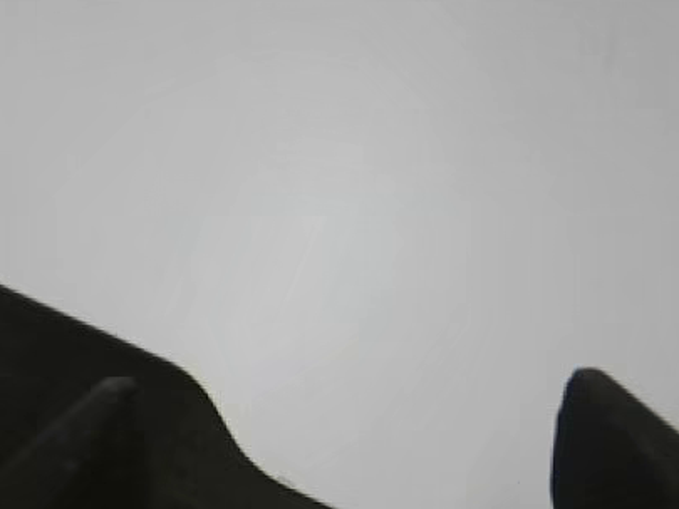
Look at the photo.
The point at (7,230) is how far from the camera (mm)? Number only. 355
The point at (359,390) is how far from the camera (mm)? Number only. 318
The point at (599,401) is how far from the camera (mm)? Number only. 106
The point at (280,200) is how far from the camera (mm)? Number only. 352
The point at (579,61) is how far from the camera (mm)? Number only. 368
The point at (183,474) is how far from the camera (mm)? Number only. 963
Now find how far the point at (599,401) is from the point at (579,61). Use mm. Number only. 292
